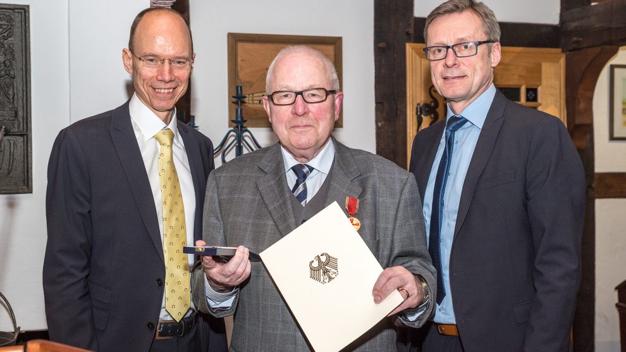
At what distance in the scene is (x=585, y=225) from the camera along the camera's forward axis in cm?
518

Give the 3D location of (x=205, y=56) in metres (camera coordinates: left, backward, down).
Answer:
(0.74, -4.05, -0.83)

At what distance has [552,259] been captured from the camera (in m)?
1.80

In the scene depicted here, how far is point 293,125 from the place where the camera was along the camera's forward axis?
1774 millimetres

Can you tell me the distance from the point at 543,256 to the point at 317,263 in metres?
0.75

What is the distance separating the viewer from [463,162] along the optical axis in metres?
2.03

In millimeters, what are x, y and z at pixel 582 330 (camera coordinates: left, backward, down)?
(-2343, -5098, 1346)

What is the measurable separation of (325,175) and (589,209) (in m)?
4.13

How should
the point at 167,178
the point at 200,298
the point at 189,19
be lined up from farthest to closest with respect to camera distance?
1. the point at 189,19
2. the point at 167,178
3. the point at 200,298

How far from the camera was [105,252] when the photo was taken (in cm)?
196

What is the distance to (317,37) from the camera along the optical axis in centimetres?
423

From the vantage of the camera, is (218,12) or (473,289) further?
(218,12)

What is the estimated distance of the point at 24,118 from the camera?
118 inches

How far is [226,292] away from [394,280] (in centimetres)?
49

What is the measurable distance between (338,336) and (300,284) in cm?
17

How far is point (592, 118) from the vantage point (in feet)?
16.4

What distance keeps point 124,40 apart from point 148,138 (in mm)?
887

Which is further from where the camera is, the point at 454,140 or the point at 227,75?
the point at 227,75

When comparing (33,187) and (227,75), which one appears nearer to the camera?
(33,187)

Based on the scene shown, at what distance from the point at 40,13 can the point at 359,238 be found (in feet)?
7.54

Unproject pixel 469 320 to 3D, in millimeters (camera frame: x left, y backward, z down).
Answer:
(-505, -1891, 465)

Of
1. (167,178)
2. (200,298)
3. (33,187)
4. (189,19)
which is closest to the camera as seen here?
(200,298)

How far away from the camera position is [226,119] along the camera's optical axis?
13.5 feet
